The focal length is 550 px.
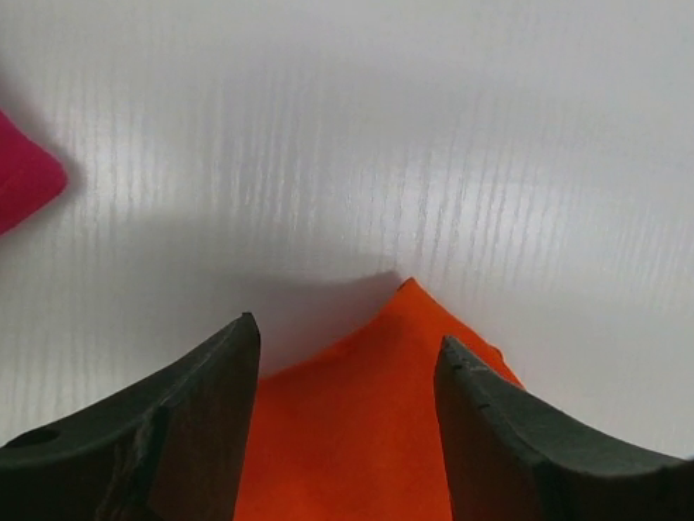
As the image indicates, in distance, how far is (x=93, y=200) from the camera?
161mm

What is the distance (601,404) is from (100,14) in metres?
0.214

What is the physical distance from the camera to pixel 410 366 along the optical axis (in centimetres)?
18.0

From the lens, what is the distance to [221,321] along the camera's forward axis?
0.569ft

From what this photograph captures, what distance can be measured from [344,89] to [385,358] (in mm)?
86

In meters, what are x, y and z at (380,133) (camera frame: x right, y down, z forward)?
(0.011, -0.040, 0.174)

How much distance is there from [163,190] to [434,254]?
0.088 meters

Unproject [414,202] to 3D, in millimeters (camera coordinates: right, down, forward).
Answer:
(22, -19, 180)

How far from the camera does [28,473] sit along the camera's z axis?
0.182 feet

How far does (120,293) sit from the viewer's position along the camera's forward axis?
0.166m

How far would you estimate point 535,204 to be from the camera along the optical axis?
0.189 m

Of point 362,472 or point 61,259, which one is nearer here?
point 61,259

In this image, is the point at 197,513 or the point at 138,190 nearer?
the point at 197,513

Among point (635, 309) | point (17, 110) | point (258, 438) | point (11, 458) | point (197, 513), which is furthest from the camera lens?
point (635, 309)

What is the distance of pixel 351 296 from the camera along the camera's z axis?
180mm

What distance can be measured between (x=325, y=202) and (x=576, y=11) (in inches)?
4.12

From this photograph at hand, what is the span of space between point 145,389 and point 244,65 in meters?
0.101

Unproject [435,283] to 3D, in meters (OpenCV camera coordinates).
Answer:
(0.030, 0.008, 0.186)

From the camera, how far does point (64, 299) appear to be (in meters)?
0.163

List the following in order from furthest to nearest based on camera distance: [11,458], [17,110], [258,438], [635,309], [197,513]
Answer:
1. [635,309]
2. [258,438]
3. [17,110]
4. [197,513]
5. [11,458]

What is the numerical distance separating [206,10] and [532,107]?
0.107 m

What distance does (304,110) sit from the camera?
16.9cm
